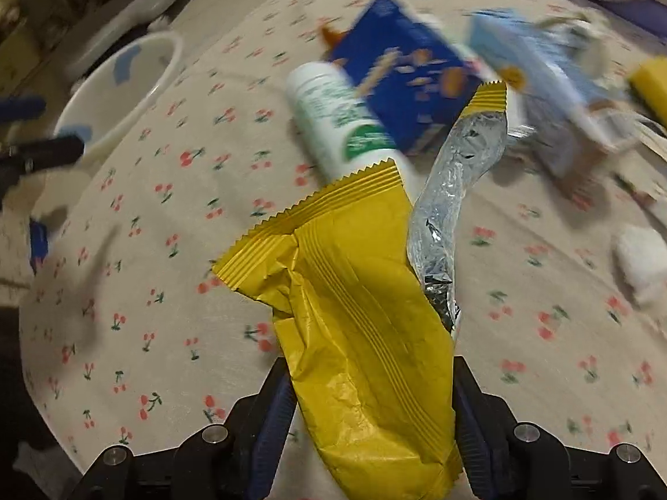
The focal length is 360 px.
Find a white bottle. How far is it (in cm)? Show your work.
Position in the image: (337, 123)
Opposite edges: (314, 162), (376, 117)
Apparent size = √((376 - 314)² + (162 - 117)²) = 77 px
Physical size ≈ 3.9 cm
Distance = focal length × physical size / apparent size = 360 × 3.9 / 77 = 18.2 cm
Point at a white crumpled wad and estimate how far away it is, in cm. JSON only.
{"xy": [641, 259], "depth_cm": 15.5}
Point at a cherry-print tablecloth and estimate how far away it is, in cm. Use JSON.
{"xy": [630, 389], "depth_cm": 15.1}
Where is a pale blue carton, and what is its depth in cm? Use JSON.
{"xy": [543, 83], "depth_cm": 16.1}
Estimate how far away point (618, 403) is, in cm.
14.9
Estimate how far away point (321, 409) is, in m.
0.105
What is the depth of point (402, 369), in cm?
10.3
